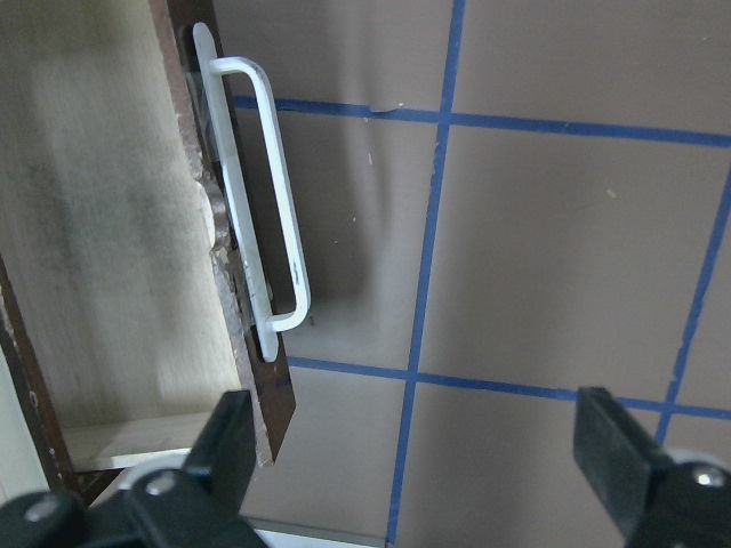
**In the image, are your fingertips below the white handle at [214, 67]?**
Yes.

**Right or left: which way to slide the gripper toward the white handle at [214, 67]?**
Looks like left.

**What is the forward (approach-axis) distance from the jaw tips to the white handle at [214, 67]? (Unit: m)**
Approximately 0.168 metres.

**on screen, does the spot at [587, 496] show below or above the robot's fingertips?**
In the photo, the spot at [587, 496] is below the robot's fingertips.

